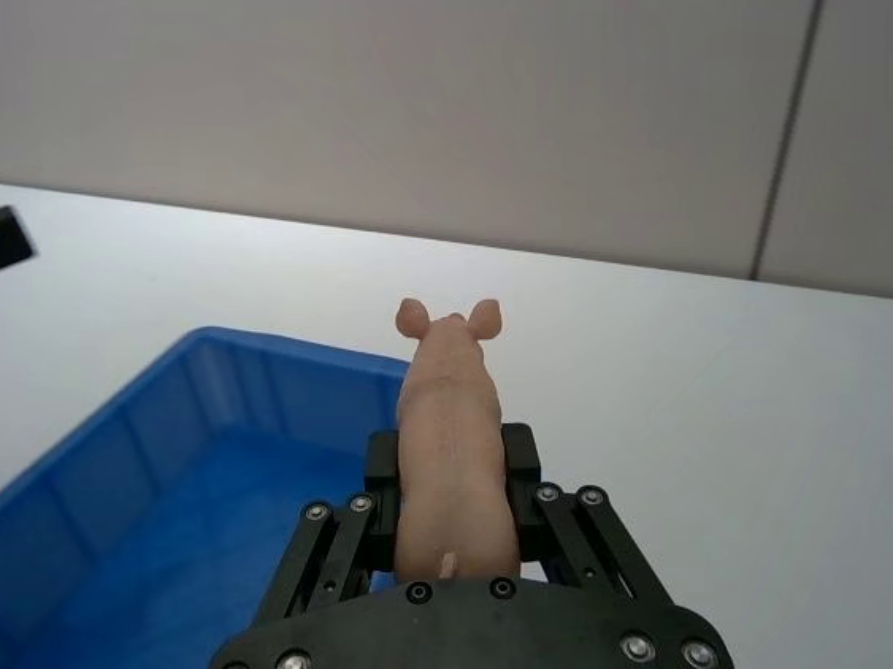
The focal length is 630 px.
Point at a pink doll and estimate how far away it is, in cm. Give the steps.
Location: (449, 400)
Endpoints: (400, 439), (500, 439)
Span in pixels = 500 - 400 = 100 px
Actual span ≈ 2.5 cm
Depth = focal length · actual span / span in pixels = 630 · 2.5 / 100 = 15.8 cm
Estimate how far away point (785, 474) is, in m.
0.34
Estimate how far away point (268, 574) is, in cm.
30.5
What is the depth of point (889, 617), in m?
0.27
